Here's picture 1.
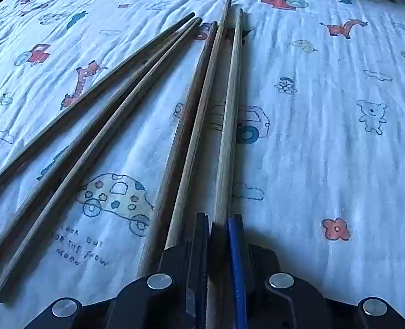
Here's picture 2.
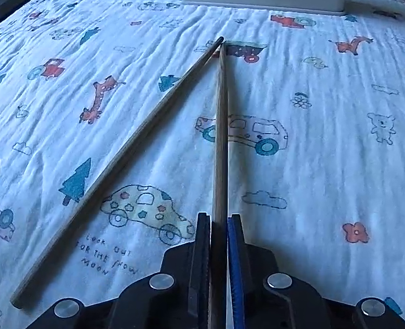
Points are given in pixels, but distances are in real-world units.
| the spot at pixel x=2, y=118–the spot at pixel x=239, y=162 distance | 20cm. |
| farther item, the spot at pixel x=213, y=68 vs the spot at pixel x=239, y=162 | The spot at pixel x=213, y=68. |
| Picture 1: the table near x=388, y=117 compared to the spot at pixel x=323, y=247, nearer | The spot at pixel x=323, y=247. |
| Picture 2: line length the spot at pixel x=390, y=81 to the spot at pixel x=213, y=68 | 14cm. |
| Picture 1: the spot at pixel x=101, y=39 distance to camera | 24cm. |
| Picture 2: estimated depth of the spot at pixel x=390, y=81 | 20cm. |
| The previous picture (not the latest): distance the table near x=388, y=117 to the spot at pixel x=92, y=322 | 18cm. |
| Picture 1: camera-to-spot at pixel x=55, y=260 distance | 13cm. |
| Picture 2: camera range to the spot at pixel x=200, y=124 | 18cm. |
